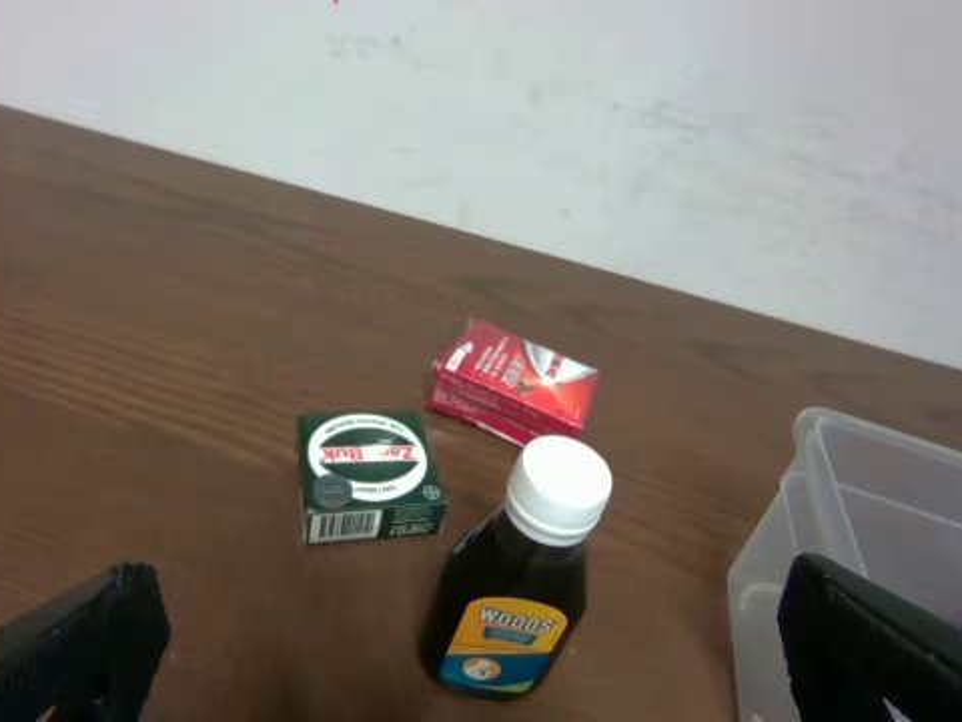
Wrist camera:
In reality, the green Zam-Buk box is 2.4 inches wide.
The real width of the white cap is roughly 1.1 inches.
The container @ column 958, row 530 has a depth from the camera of 12.2 inches.
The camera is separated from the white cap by 7.7 inches.
